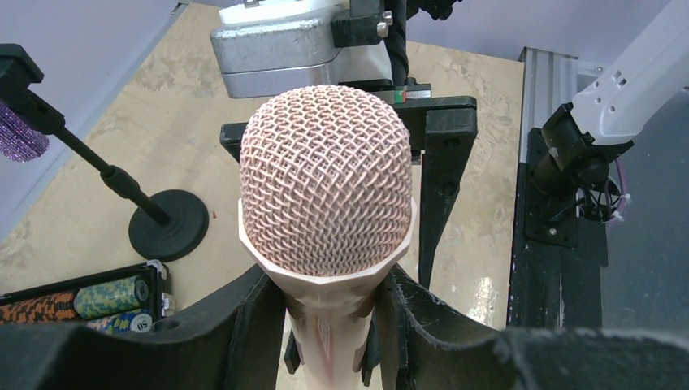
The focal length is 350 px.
Q: Along the approach axis only, how far from the fingertips to the glittery purple microphone @ (24, 142)? (Unit: centimeters)
A: About 16.5 centimetres.
Q: Current distance from fingertips to the peach-pink microphone @ (328, 207)? (Unit: centimeters)
A: About 7.2 centimetres.
Q: Which side would I find the glittery purple microphone @ (24, 142) on relative to my fingers, left or right?
A: Left.
